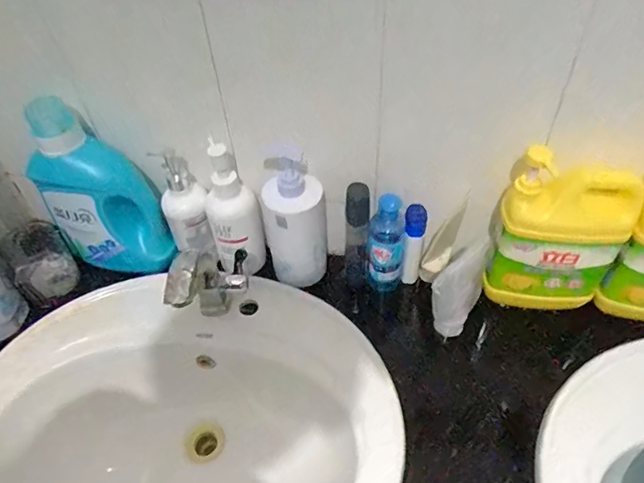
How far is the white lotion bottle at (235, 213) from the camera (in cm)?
67.6
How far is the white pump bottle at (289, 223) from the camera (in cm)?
67.3
